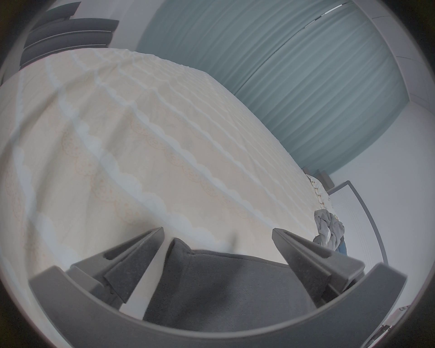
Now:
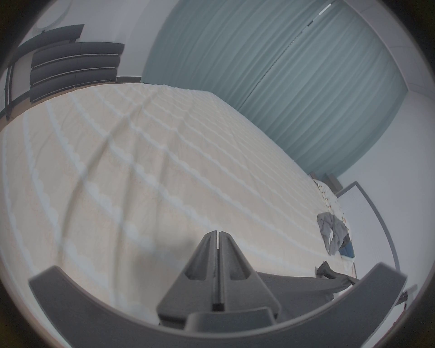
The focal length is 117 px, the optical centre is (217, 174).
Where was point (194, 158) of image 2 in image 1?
[175, 124]
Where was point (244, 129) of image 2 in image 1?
[240, 111]
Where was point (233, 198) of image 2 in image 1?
[228, 185]
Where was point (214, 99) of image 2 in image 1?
[209, 78]
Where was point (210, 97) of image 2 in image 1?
[205, 76]
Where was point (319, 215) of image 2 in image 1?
[316, 211]
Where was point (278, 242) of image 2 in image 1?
hidden
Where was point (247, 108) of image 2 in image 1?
[244, 93]
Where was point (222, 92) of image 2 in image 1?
[218, 74]
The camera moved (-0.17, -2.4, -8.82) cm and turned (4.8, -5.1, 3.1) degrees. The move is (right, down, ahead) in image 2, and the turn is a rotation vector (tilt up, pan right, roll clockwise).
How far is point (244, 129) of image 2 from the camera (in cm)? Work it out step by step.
Match in image 1: (240, 111)
Lens distortion: too large to triangulate
Depth ≈ 68.6 cm
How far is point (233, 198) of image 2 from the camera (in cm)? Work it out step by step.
Match in image 1: (228, 185)
Lens distortion: small
Corrected for the turn = (228, 185) rotated by (-4.8, 5.1, -3.1) degrees = (240, 194)
Shift in x = 240 - 233 = 7 px, too small to triangulate
Depth ≈ 25.8 cm
